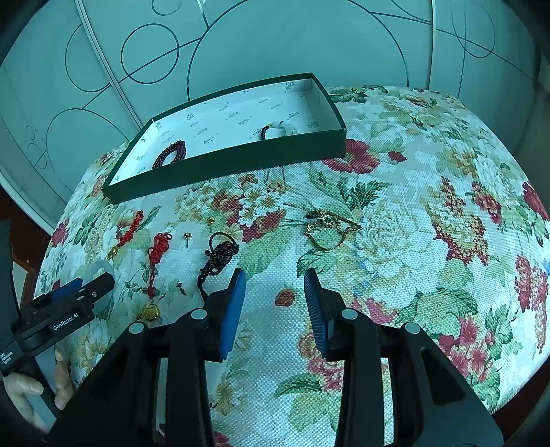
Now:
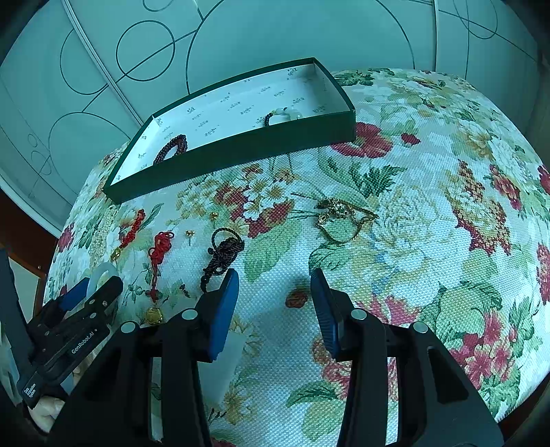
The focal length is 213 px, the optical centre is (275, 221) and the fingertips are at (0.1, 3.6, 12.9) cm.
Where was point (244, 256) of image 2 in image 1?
[238, 258]
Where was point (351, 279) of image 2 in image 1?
[334, 282]
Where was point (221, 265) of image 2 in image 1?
[217, 266]
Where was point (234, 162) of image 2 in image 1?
[231, 171]
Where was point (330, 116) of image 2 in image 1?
[322, 133]
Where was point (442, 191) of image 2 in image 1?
[423, 206]
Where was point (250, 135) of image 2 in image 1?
[247, 147]
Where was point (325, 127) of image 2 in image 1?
[317, 143]
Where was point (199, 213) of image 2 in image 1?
[196, 217]
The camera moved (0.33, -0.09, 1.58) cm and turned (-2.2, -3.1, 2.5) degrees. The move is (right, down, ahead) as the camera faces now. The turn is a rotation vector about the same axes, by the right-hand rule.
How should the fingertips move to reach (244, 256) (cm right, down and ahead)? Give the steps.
Same point in image 1: (238, 258)
Lens distortion: small
Corrected for the turn = (238, 258) rotated by (2.2, 3.1, -2.5) degrees = (251, 251)
Shift in x = 251 − 244 = 7 px, too small to triangulate
Depth ≈ 15.3 cm
Right of the camera = (x − centre x) × depth ÷ focal length = (244 − 275) × 15.3 ÷ 213 = -2.2 cm
Down from the camera = (y − centre y) × depth ÷ focal length = (256 − 221) × 15.3 ÷ 213 = 2.5 cm
Offset = (right, down, depth) − fingertips = (-2.2, 2.5, 15.3) − (0.1, 3.6, 12.9) = (-2.3, -1.1, 2.4) cm
Between the fingers? no
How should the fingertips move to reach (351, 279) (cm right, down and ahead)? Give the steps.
Same point in image 1: (334, 282)
Lens distortion: small
Corrected for the turn = (334, 282) rotated by (2.2, 3.1, -2.5) degrees = (348, 271)
Shift in y = 271 − 279 = -8 px, too small to triangulate
Depth ≈ 12.3 cm
Right of the camera ≈ 4.7 cm
Down from the camera ≈ 3.6 cm
Offset = (right, down, depth) − fingertips = (4.7, 3.6, 12.3) − (0.1, 3.6, 12.9) = (4.6, 0.0, -0.6) cm
Between the fingers? maybe
